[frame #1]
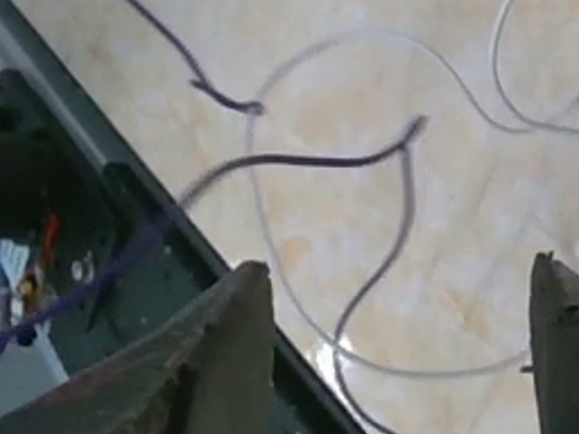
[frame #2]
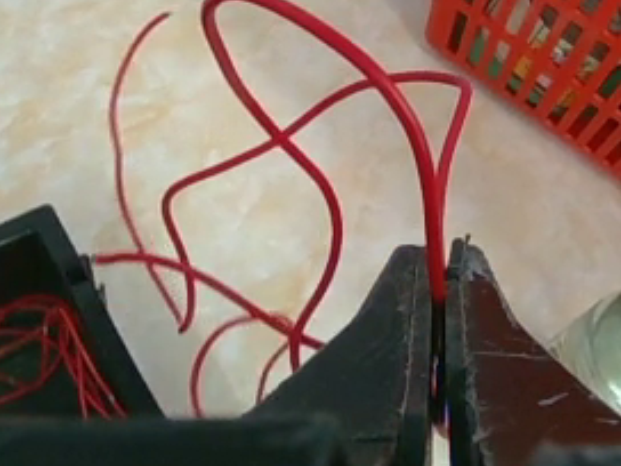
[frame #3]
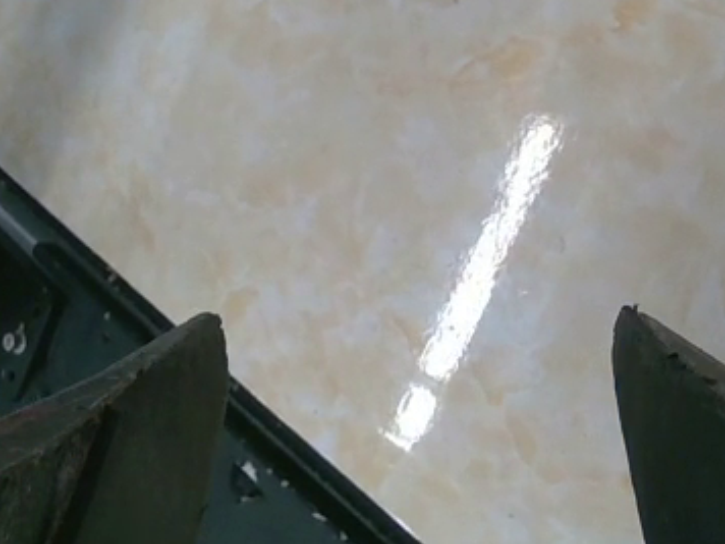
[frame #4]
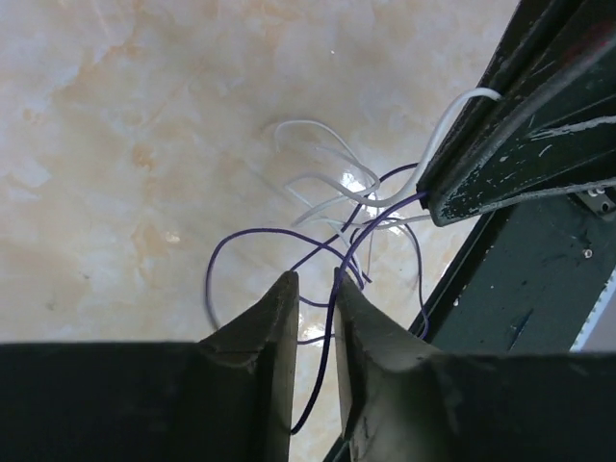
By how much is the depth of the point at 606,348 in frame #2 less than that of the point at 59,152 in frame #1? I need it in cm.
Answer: 16.7
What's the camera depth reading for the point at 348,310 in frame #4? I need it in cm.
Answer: 10.1
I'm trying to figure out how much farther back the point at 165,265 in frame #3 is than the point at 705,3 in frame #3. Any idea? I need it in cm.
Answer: 16.1
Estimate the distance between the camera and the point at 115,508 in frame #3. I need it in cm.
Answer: 10.1
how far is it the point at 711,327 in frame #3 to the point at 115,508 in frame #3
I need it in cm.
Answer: 20.0
